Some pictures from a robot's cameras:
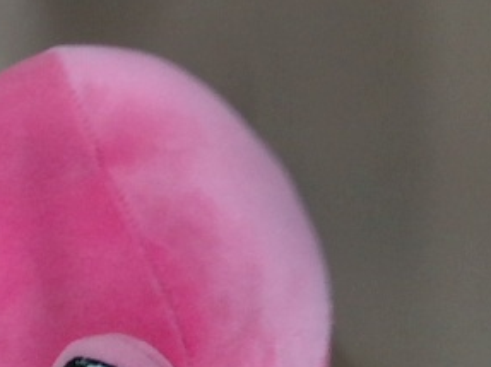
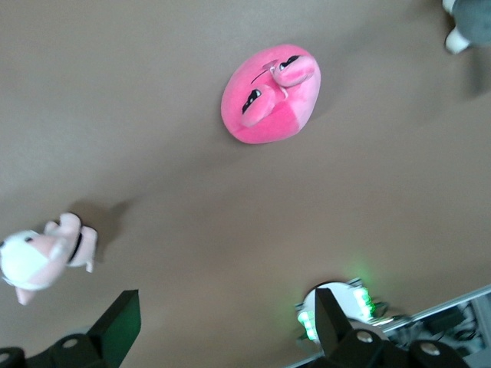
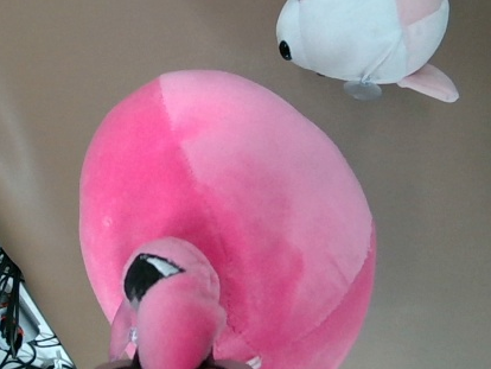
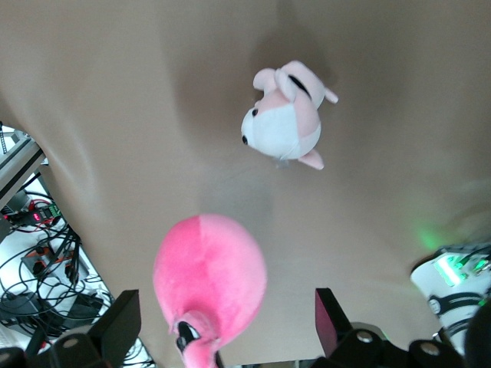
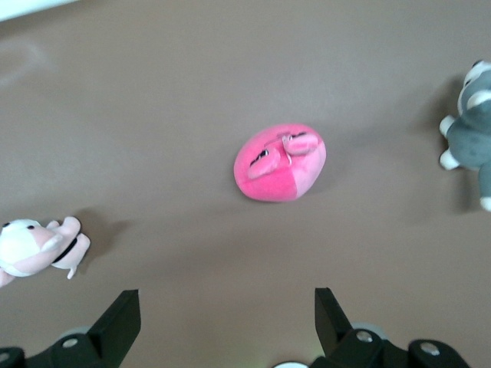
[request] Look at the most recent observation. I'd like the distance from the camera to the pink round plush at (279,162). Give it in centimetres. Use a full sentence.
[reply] From where the picture was taken, the pink round plush at (279,162) is about 52.1 centimeters away.
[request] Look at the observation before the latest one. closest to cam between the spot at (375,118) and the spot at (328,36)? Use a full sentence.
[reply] Between the spot at (375,118) and the spot at (328,36), the one more in the foreground is the spot at (328,36).
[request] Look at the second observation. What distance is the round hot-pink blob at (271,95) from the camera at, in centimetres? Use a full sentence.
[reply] Measured from the camera, the round hot-pink blob at (271,95) is 41.5 centimeters away.
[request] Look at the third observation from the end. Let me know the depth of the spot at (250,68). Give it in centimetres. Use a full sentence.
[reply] From the lens, the spot at (250,68) is about 48.3 centimeters away.
